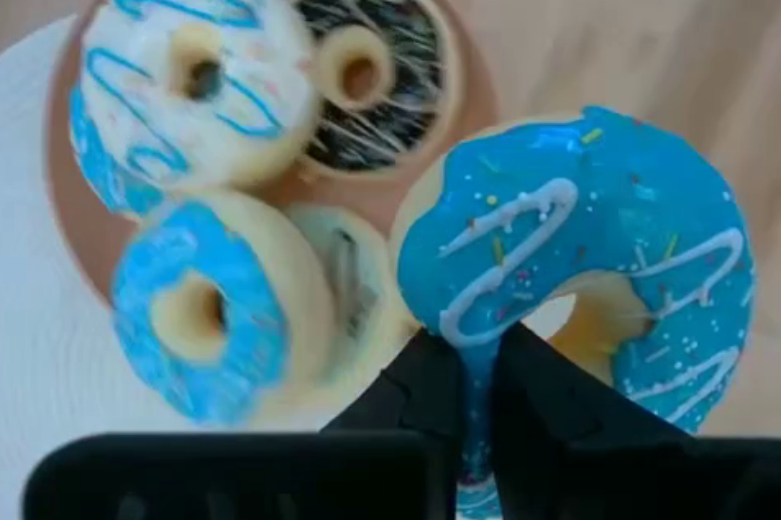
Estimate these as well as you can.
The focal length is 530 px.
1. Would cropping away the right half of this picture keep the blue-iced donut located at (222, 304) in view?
yes
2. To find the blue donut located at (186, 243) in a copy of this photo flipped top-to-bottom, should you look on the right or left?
left
